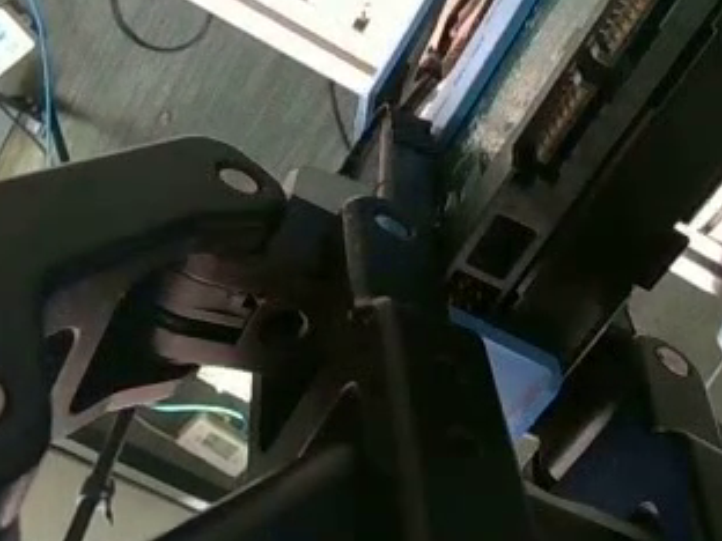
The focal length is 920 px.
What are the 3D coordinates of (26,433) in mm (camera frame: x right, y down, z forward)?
(-25, 12, 70)

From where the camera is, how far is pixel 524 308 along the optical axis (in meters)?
0.119

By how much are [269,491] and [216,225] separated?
0.035 m

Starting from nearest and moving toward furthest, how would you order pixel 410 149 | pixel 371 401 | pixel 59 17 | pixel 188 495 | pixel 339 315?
1. pixel 371 401
2. pixel 339 315
3. pixel 410 149
4. pixel 59 17
5. pixel 188 495

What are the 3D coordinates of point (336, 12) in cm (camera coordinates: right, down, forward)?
(-1.4, -16.0, 57.1)

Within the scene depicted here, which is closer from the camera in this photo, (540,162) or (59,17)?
(540,162)

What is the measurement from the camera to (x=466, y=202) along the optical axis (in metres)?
0.122

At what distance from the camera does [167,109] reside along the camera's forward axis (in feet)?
5.041

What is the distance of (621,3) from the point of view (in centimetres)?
10.4

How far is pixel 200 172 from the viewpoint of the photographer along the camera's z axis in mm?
109

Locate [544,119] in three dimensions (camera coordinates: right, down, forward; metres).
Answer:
(0.022, -0.018, 0.110)

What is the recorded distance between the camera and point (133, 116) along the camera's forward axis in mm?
1549

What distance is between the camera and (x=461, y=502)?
0.076 meters

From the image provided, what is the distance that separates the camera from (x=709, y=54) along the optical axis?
101mm

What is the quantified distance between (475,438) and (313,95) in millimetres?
1453

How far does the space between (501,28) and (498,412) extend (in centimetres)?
7.1

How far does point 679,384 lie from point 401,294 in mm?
43

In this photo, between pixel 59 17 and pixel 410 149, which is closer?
pixel 410 149

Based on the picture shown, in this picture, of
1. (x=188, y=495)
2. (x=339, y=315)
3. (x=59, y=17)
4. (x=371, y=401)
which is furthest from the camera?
(x=188, y=495)

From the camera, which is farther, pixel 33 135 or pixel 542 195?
pixel 33 135

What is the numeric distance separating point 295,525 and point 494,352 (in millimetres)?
48

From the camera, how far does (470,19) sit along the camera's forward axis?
16.4cm

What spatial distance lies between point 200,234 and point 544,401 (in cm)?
5.0
